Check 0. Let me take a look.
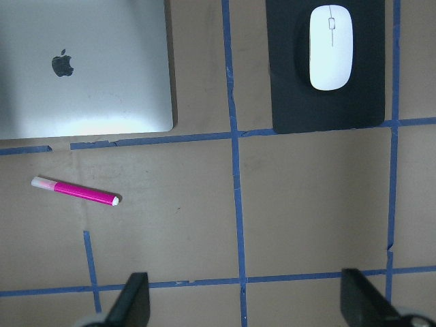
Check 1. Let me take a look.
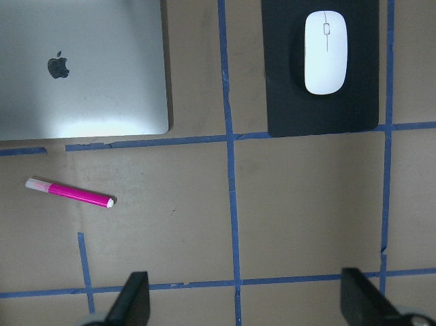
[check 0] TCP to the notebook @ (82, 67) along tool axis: 31.4cm.
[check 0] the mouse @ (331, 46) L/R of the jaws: Right.
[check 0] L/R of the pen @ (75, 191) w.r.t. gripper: Left.
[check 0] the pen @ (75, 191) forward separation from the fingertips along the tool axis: 32.6cm.
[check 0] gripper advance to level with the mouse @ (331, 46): 28.9cm.
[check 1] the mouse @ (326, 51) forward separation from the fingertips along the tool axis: 29.3cm.
